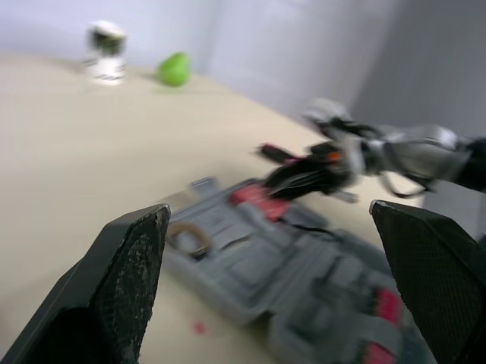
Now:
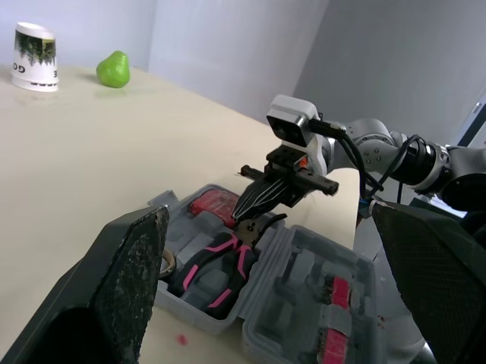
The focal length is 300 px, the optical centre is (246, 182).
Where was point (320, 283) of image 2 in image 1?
[365, 293]
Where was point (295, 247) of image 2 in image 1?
[339, 251]
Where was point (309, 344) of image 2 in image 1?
[346, 355]
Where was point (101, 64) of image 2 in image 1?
[163, 63]
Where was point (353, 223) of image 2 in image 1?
hidden
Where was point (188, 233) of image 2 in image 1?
[226, 220]
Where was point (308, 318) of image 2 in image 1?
[348, 326]
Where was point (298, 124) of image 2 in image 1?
moved
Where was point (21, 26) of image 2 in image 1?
[98, 24]
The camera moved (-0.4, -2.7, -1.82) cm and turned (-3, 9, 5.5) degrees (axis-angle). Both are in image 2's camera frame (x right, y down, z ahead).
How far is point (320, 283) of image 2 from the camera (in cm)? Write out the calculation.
In image 1: (365, 293)
Lens distortion: small
Corrected for the turn = (365, 293) rotated by (3, -9, -5.5) degrees = (320, 262)
Disparity in y = 262 - 283 = -21 px
Pixels from centre = 262 - 182 = 80 px
Depth = (focal length × move down - pixels from centre × move ahead) / disparity = (300 × (-2.7) - 80 × (-1.82)) / (-21) = (-810 - (-145.6)) / (-21) = -664.4 / (-21) = 31.6 cm
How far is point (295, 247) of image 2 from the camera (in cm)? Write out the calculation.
In image 1: (339, 251)
Lens distortion: small
Corrected for the turn = (339, 251) rotated by (3, -9, -5.5) degrees = (294, 226)
Disparity in y = 226 - 247 = -21 px
Pixels from centre = 226 - 182 = 44 px
Depth = (focal length × move down - pixels from centre × move ahead) / disparity = (300 × (-2.7) - 44 × (-1.82)) / (-21) = (-810 - (-80.08)) / (-21) = -729.92 / (-21) = 34.8 cm
